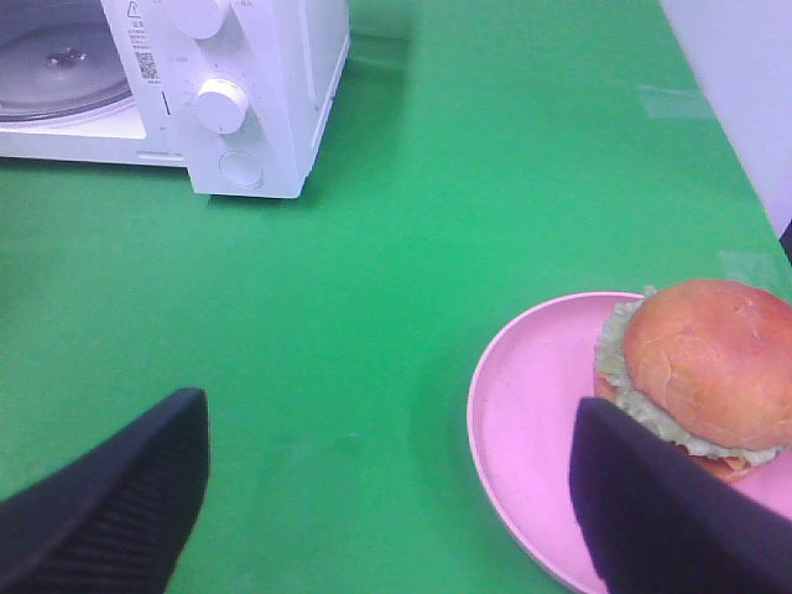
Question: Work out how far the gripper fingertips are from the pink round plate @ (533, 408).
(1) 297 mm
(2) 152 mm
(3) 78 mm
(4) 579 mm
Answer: (1) 297 mm

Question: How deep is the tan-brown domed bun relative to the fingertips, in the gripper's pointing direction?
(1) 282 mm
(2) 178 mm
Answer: (2) 178 mm

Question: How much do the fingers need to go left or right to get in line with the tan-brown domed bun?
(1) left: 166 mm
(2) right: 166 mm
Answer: (2) right: 166 mm

